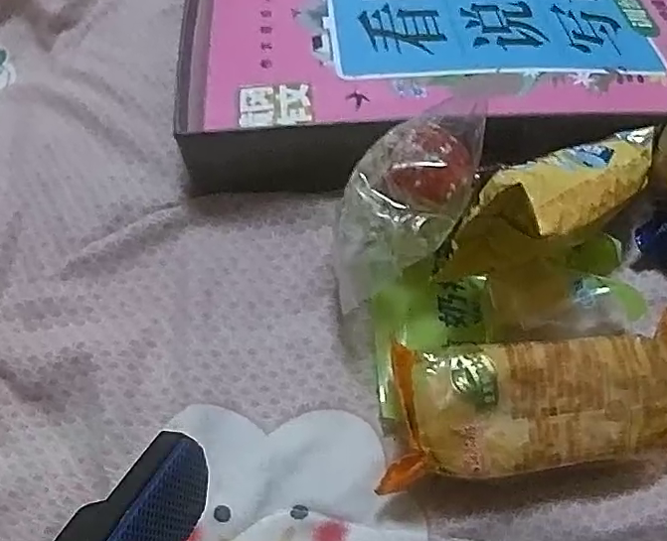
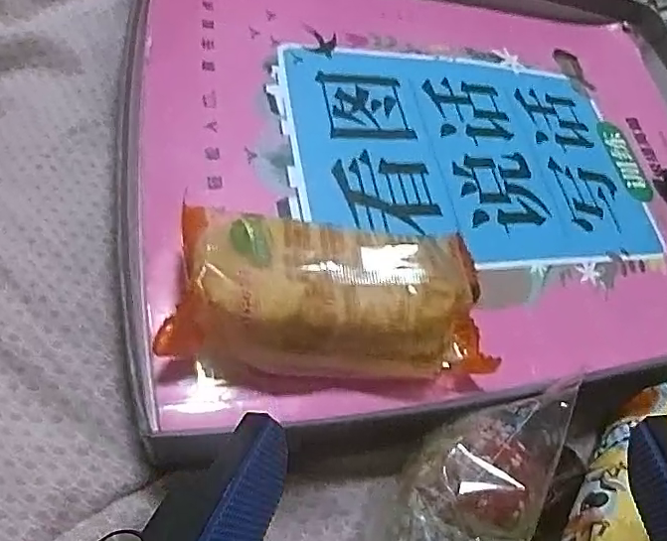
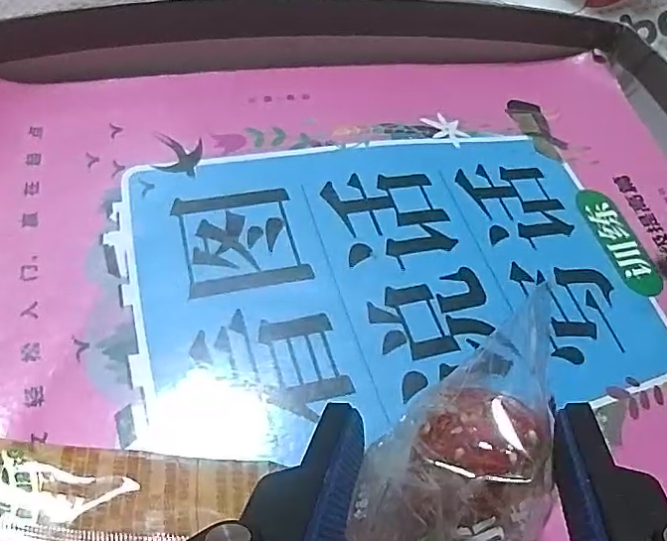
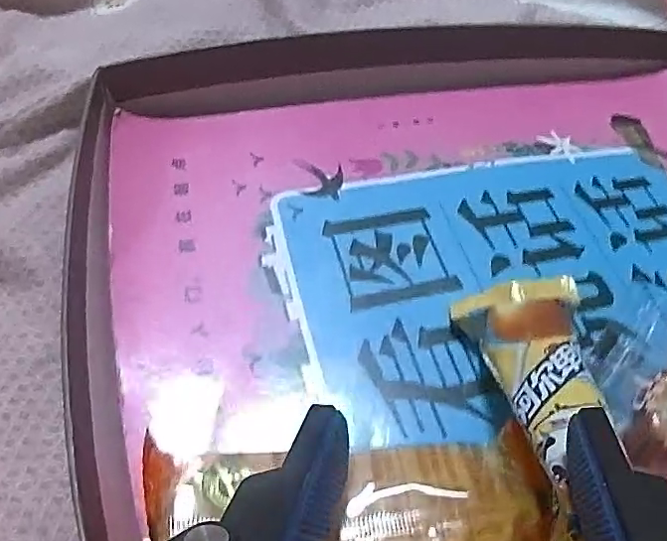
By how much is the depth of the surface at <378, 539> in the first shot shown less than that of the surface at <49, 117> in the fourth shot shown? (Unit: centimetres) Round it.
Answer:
6cm
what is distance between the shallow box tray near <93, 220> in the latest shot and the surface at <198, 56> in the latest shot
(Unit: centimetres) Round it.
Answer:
8cm
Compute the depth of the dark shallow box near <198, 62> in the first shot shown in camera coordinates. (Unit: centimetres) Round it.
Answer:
24cm
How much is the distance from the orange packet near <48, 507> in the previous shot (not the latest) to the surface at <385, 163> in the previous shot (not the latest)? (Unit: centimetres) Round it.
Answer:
16cm
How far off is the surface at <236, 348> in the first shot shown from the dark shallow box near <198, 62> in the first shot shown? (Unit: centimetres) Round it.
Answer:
13cm
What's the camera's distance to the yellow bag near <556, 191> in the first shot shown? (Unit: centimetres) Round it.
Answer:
17cm
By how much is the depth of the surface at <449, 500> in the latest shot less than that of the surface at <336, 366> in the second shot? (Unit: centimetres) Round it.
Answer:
5cm
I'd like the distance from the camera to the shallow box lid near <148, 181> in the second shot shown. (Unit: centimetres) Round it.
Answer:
20cm
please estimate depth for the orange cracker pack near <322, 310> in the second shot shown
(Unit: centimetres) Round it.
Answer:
17cm
